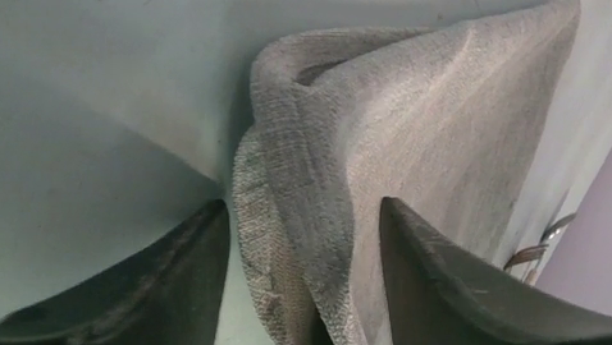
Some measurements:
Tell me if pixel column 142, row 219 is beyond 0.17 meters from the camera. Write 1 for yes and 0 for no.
0
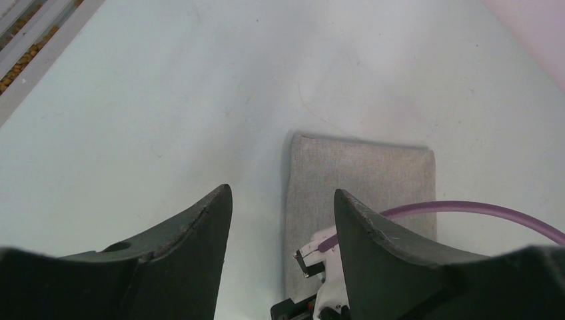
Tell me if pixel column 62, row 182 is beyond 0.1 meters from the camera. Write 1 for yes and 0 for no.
1
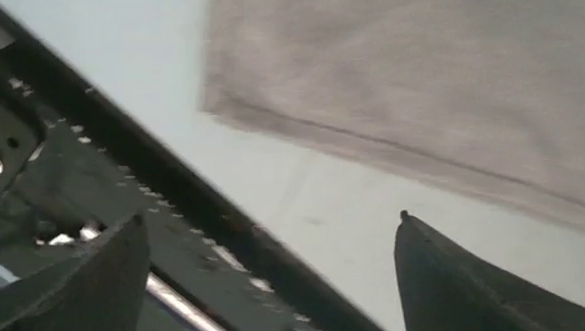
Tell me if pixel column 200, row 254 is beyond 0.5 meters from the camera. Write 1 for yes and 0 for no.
0
